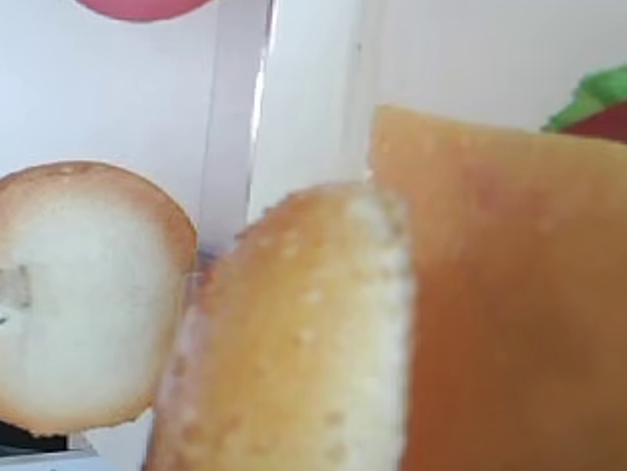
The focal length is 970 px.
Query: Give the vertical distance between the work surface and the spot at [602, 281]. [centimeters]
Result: 4.6 centimeters.
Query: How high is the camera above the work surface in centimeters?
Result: 15.7 centimeters.
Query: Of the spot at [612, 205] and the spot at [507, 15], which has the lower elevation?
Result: The spot at [507, 15].
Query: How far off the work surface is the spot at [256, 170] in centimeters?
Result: 2.0 centimeters.
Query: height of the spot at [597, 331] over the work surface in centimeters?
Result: 4.6 centimeters.
